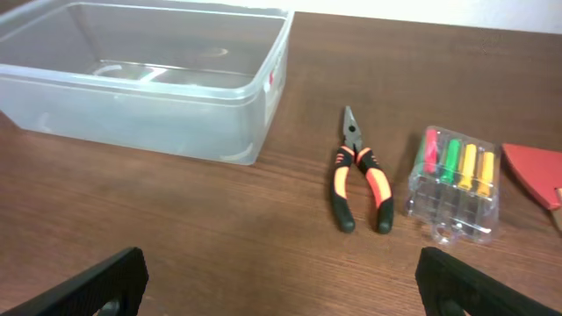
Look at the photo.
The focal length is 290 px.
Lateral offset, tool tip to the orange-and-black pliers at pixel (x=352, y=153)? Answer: It comes to 7.3cm right.
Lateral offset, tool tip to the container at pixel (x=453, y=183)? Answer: It comes to 15.7cm right.
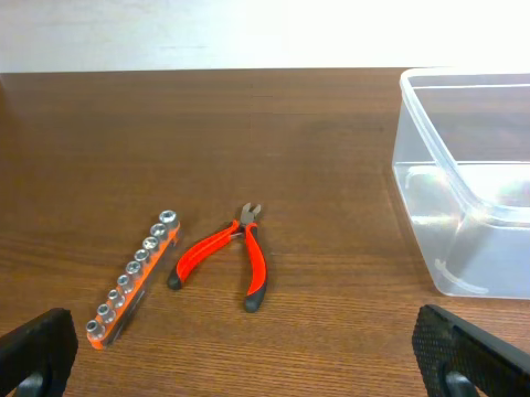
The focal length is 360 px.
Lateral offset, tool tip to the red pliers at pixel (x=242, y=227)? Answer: It comes to 0.4cm left.
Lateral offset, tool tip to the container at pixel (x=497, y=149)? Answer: It comes to 25.0cm right.
